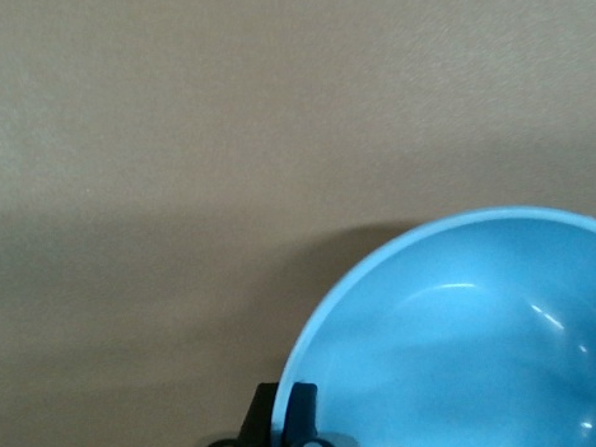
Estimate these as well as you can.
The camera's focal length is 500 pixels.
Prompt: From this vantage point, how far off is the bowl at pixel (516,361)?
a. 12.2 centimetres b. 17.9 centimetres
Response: b.

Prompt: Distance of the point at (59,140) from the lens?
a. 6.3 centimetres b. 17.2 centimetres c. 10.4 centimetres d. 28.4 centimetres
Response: b.

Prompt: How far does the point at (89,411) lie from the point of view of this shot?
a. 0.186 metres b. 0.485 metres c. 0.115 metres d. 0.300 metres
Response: a.

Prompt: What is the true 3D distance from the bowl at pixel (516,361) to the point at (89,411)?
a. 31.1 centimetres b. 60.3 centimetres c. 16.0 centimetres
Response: c.

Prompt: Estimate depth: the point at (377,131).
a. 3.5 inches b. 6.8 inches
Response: b.

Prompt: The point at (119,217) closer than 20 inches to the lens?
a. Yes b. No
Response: a.

